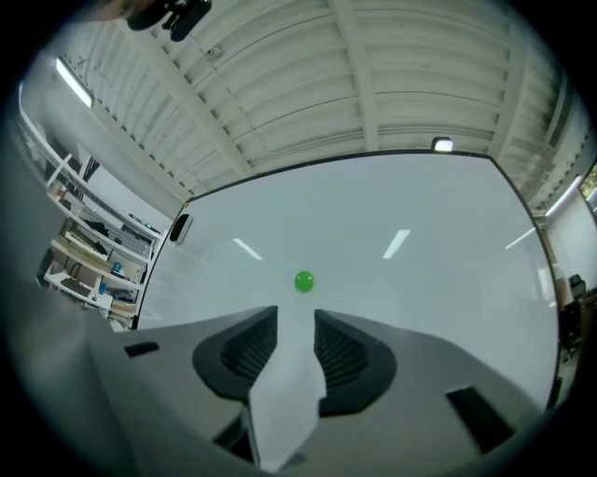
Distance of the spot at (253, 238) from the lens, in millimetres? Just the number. 292
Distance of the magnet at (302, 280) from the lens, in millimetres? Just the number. 204
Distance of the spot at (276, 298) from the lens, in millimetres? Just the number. 211
